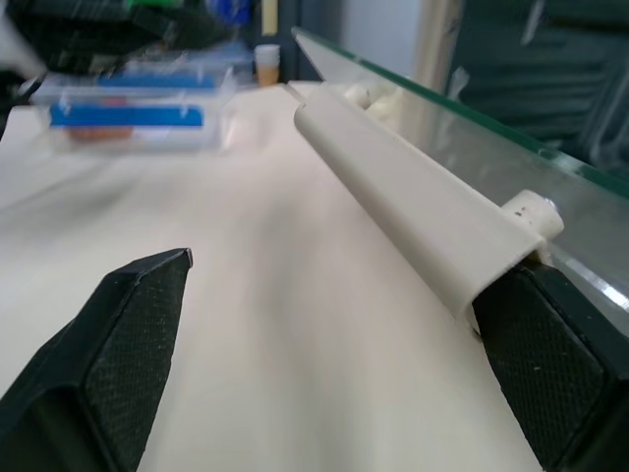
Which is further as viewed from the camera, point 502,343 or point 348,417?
point 348,417

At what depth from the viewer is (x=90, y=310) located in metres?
0.066

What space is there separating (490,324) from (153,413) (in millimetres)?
71

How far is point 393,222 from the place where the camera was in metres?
0.095

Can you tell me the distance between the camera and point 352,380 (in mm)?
197

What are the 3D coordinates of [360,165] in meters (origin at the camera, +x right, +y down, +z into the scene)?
(0.015, -0.020, 0.115)

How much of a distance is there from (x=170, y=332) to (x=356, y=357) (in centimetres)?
14.2

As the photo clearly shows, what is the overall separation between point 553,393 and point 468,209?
38 millimetres

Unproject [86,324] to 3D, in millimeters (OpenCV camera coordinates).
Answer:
(-37, 15, 63)

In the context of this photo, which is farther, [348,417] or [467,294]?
[348,417]

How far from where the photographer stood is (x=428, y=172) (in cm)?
9.8

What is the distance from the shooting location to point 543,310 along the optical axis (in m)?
0.067

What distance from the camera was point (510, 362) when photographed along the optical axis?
7.5cm

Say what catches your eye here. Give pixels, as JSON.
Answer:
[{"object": "clear food container", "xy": [133, 111]}]

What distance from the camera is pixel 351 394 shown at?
19.0cm

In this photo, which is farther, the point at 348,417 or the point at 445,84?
the point at 445,84

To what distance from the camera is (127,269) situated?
0.078 m
